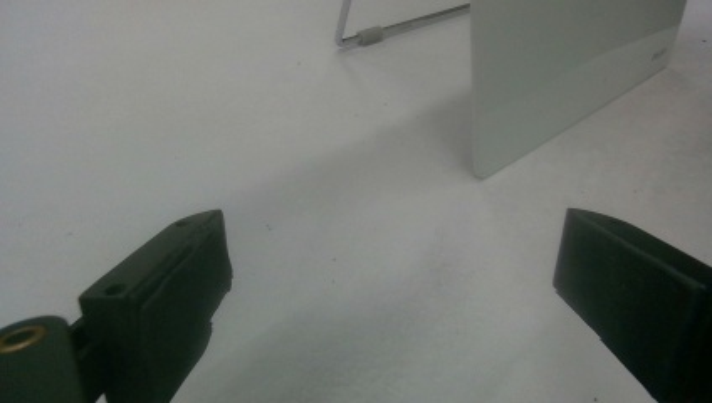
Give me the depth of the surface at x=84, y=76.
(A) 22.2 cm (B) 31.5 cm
A
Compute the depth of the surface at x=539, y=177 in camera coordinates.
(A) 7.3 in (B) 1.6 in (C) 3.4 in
A
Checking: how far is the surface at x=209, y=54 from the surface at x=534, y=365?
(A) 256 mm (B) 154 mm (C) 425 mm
A
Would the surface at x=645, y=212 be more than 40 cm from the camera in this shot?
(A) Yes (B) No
B
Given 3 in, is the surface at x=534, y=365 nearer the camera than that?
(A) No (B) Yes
A
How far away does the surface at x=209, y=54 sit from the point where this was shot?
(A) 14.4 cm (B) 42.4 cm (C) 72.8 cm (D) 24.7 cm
D
